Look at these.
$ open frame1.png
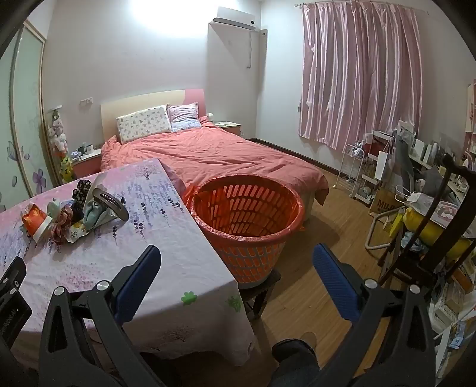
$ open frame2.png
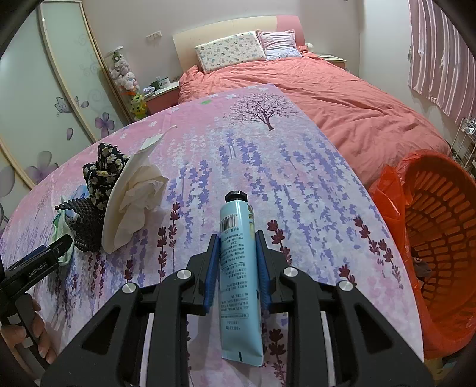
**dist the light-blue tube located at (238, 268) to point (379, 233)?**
0.11 metres.

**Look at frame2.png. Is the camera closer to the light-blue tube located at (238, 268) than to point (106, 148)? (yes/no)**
Yes.

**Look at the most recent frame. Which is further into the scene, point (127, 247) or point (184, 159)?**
Point (184, 159).

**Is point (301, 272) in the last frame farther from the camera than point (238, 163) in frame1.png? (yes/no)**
No.

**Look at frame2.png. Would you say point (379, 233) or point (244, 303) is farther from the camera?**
Point (379, 233).

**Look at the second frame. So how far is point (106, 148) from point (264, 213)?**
0.16 metres.

